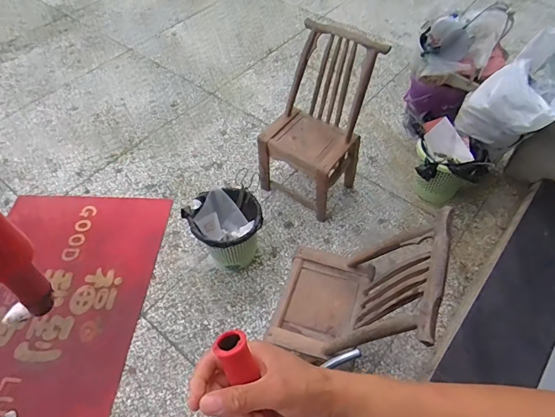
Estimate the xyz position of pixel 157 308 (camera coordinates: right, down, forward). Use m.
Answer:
(-0.480, 0.402, 1.609)

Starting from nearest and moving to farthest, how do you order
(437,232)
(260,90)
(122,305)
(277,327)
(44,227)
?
(437,232)
(277,327)
(122,305)
(44,227)
(260,90)

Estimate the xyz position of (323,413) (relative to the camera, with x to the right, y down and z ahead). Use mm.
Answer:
(39, 172, 337)

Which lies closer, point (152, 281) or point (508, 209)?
point (152, 281)

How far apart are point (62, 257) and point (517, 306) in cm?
185.2

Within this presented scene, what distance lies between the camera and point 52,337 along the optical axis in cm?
152.5

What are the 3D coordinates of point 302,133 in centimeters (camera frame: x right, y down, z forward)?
(11.0, -33.2, 178.5)

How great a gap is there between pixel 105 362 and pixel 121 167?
1.00m

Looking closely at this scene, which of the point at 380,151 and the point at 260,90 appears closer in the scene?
the point at 380,151

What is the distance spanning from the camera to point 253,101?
2.44 metres

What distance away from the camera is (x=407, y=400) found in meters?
0.33

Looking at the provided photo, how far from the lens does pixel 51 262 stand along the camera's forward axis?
5.546 feet

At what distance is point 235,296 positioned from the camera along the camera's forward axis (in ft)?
5.40

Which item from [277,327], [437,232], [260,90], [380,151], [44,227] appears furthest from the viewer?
[260,90]

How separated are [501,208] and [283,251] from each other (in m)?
1.06

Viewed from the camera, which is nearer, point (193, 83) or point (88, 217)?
point (88, 217)

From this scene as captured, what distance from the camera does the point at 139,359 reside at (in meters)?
1.49

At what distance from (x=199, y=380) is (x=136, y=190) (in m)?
1.78

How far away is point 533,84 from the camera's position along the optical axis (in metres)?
1.59

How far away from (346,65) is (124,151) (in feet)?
4.10

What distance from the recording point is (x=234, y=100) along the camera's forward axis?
245.8 centimetres

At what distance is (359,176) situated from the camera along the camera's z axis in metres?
2.07

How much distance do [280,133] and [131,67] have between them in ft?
4.81
